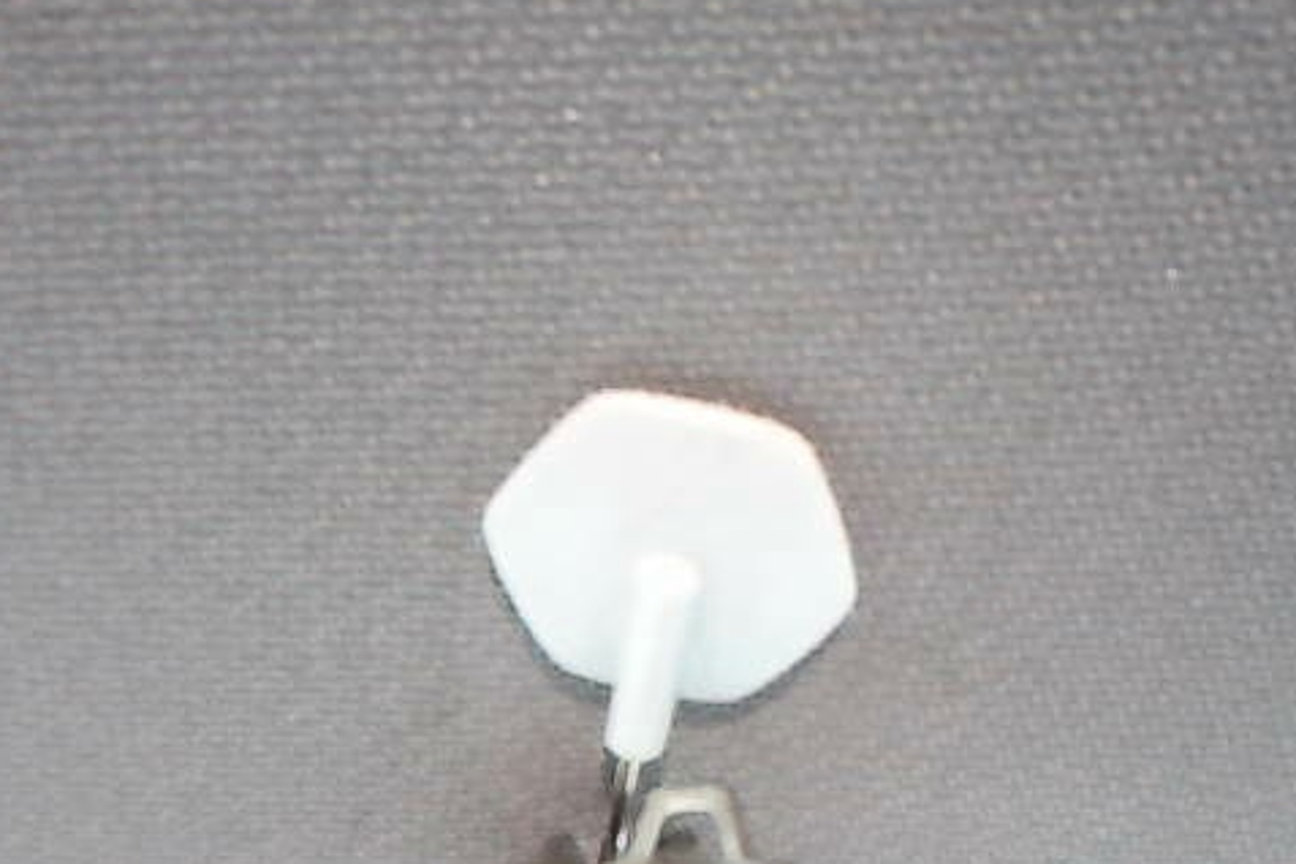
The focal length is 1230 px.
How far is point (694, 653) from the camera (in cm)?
11.8
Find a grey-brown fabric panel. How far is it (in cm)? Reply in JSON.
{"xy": [1229, 376], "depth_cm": 10.4}
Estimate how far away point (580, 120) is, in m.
0.094
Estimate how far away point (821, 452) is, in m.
0.109
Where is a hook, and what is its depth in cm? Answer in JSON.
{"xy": [672, 547], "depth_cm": 11.2}
